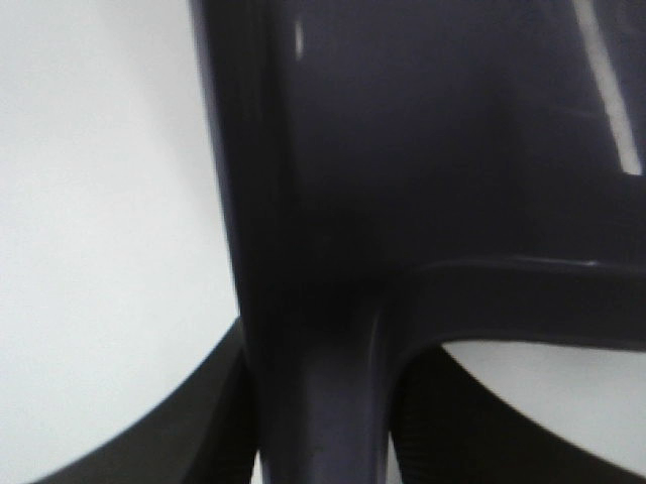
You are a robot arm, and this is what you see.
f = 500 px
Is distance camera to pixel (229, 455) smaller than 0.034 metres? Yes or no?
=> No.
What's the camera's distance to pixel (230, 401)?
=> 0.084 metres.
Which is farther from the spot the photo was taken from, pixel (227, 358) or pixel (44, 144)?
=> Pixel (44, 144).
Along the viewing direction, how far away is pixel (229, 387)?
=> 0.086 metres.
How far is pixel (231, 354) from me, looking through this camera?
=> 0.096 metres.
What depth does the camera see pixel (415, 470) at?
=> 0.094 metres.
